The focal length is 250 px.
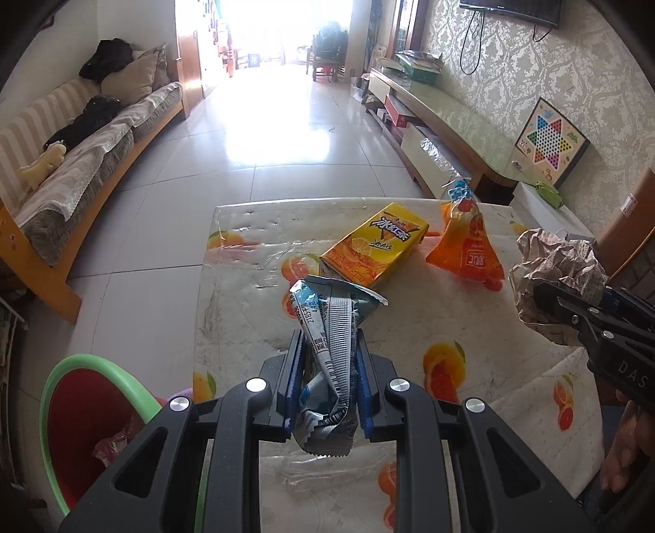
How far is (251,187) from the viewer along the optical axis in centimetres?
104.1

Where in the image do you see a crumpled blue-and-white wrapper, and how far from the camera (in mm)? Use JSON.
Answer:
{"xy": [328, 328], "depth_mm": 108}

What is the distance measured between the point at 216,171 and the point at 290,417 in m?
1.30

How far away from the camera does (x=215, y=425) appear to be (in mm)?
61

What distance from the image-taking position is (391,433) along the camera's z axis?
0.207 feet

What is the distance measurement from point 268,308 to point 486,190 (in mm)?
795

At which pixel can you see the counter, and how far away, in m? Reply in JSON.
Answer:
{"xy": [246, 312], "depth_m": 0.237}

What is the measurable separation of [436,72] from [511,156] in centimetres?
104.0

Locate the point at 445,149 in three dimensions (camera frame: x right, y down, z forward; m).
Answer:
(0.480, -0.514, 0.853)

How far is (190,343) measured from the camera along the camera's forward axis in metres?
0.63

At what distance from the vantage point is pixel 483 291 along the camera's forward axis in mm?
273

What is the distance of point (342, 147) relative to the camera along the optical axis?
4.302 feet

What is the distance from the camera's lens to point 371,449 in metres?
0.17

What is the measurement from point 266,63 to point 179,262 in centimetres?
445.4

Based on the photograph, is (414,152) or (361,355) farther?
(414,152)

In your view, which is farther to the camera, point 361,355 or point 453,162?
point 453,162

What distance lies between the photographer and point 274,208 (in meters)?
0.32

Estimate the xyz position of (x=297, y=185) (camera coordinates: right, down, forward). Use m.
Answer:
(-0.138, -0.406, 1.069)

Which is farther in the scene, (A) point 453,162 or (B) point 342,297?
(A) point 453,162

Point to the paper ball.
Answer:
(561, 258)
